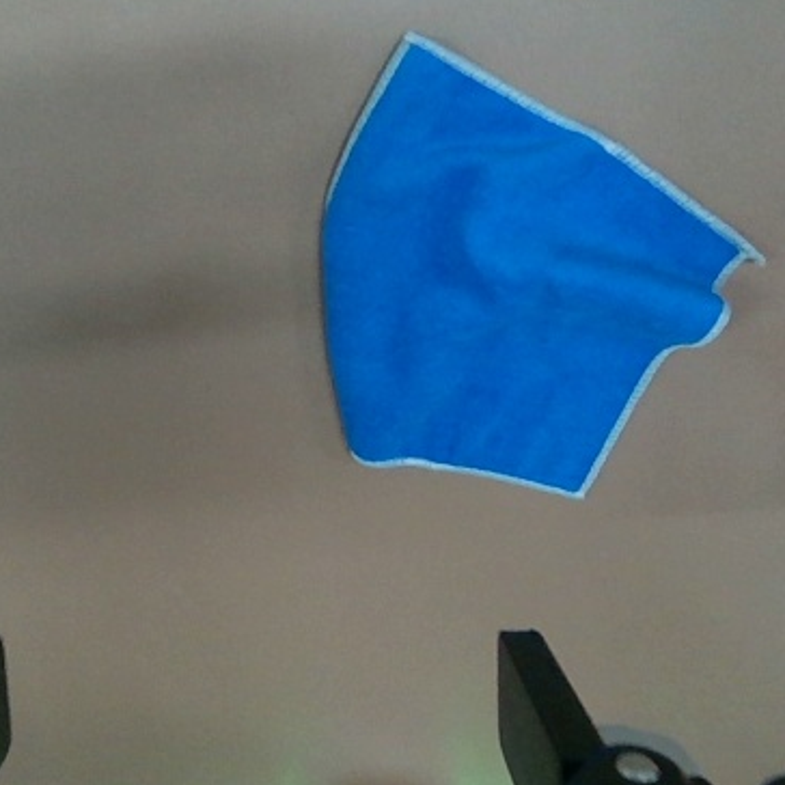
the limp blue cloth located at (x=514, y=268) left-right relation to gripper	right
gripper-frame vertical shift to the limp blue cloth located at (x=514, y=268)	up by 2.6 inches
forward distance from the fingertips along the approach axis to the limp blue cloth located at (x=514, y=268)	11.5 inches
